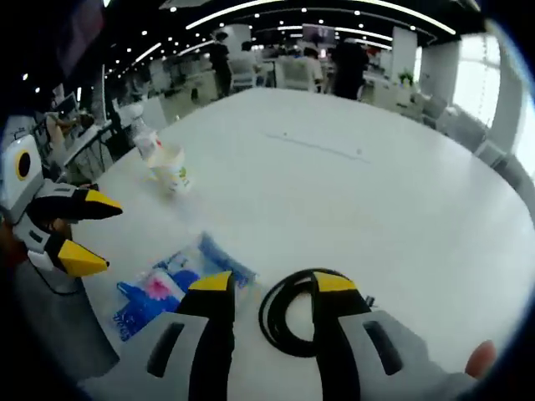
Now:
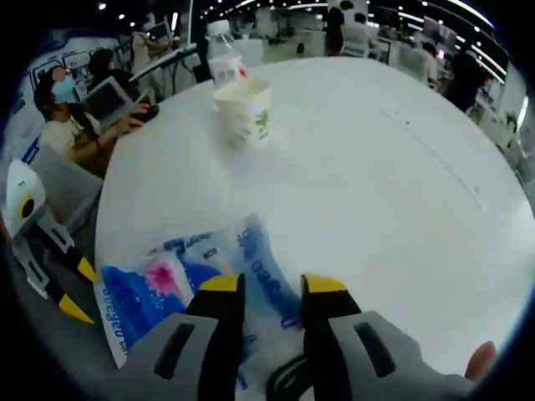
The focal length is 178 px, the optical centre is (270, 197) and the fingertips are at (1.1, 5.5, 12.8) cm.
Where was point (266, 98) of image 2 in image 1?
[181, 157]
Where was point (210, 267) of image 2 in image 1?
[189, 272]
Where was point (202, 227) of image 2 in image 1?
[172, 251]
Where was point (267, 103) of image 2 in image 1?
[183, 160]
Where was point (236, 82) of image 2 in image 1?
[156, 151]
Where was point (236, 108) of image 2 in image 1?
[164, 170]
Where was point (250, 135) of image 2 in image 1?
[177, 186]
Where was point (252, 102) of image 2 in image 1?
[173, 163]
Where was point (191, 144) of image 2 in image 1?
[138, 205]
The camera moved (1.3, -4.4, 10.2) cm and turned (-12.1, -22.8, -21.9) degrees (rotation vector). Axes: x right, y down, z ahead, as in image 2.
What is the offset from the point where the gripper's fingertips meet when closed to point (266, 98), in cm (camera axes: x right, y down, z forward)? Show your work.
Same point in image 1: (181, 157)
Lens distortion: too large to triangulate
Estimated depth ≈ 18.1 cm
Right of the camera ≈ -0.5 cm
Down from the camera ≈ -11.4 cm
Offset = (right, down, depth) - fingertips = (-0.5, -11.4, 18.1) - (1.1, 5.5, 12.8) = (-1.6, -16.9, 5.3) cm
If I closed now, would that point be between the fingertips? no
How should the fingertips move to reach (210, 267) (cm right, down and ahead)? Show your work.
Same point in image 1: (189, 272)
Lens distortion: noticeable, but triangulation still works here
Without the rotation = (189, 272) rotated by (12.1, 22.8, 21.9) degrees = (254, 208)
Shift in y = 208 - 267 = -59 px
Pixels from centre = 208 - 197 = 11 px
Depth = (focal length · move down - pixels from centre · move ahead) / shift = (178 · (-4.4) - 11 · 10.2) / (-59) = (-783.2 - 112.2) / (-59) = -895.4 / (-59) = 15.2 cm
Right of the camera ≈ -5.8 cm
Down from the camera ≈ 6.7 cm
Offset = (right, down, depth) - fingertips = (-5.8, 6.7, 15.2) - (1.1, 5.5, 12.8) = (-6.9, 1.2, 2.4) cm
If I closed now, would that point be between the fingertips? no
